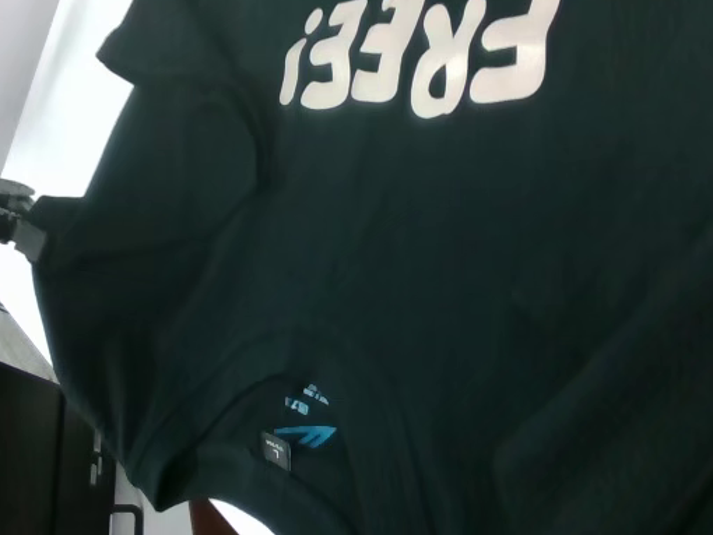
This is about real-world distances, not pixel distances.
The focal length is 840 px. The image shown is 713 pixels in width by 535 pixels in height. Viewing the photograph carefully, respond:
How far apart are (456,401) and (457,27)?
150mm

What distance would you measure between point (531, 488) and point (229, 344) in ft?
0.61

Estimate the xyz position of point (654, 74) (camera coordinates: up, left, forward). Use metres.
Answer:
(0.059, -0.092, 0.263)

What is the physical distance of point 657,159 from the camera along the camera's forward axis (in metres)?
0.26

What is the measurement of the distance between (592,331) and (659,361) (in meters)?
0.03

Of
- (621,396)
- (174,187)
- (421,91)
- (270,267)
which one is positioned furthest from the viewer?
(174,187)

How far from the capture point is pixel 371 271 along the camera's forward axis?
34.5cm

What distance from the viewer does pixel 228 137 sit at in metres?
0.44

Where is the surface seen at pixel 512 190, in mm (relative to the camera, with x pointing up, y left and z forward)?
(27, -54, 297)

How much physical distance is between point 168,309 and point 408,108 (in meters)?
0.17

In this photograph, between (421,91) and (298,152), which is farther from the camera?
(298,152)

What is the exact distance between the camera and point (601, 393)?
25.0 centimetres

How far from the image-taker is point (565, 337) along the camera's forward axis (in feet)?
0.88

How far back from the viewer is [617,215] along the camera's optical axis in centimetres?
26.2

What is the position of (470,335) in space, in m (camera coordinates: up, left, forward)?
(-0.024, -0.040, 0.295)

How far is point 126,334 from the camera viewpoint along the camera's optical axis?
43.9 centimetres

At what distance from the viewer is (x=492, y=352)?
0.940ft

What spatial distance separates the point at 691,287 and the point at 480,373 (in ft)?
0.26

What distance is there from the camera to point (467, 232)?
1.012ft

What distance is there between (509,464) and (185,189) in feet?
0.82

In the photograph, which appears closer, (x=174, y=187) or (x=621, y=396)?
(x=621, y=396)

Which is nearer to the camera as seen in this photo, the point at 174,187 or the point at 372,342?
the point at 372,342

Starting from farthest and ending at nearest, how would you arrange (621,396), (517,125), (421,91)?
(421,91) > (517,125) > (621,396)
